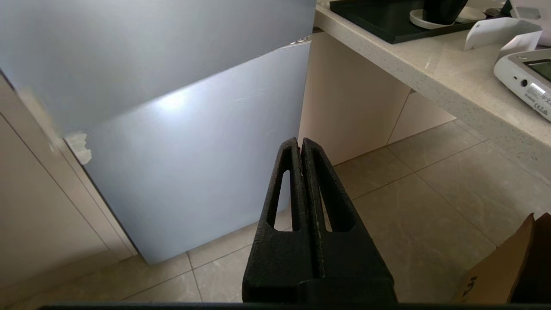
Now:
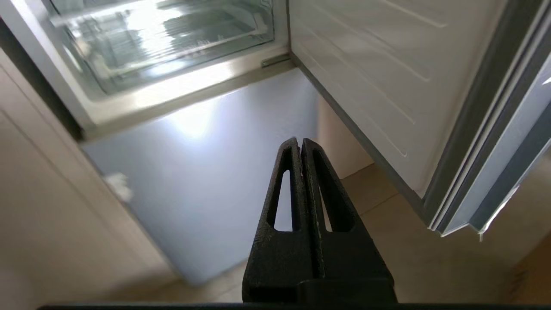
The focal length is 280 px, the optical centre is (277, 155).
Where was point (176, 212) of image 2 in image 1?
[141, 184]
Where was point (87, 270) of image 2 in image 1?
[32, 237]
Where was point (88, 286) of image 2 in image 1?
[31, 255]
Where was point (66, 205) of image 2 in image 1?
[12, 162]
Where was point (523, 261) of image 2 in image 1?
[478, 267]
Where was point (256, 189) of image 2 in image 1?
[230, 169]
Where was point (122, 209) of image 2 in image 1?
[81, 173]
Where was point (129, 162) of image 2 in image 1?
[93, 120]
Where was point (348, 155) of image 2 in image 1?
[328, 148]
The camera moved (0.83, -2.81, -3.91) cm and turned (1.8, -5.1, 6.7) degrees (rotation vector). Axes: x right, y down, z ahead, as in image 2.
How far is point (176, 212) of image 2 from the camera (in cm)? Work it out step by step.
Match in image 1: (141, 184)
Lens distortion: small
Without the rotation = (141, 184) rotated by (-1.8, 5.1, -6.7) degrees = (175, 205)
Disparity in y = 205 - 212 = -7 px, too small to triangulate
Depth by eye: about 83.3 cm
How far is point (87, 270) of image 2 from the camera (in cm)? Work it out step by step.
Match in image 1: (32, 237)
Lens distortion: small
Without the rotation = (32, 237) rotated by (-1.8, 5.1, -6.7) degrees = (81, 266)
Disparity in x = 81 - 87 = -6 px, too small to triangulate
Depth by eye: about 90.8 cm
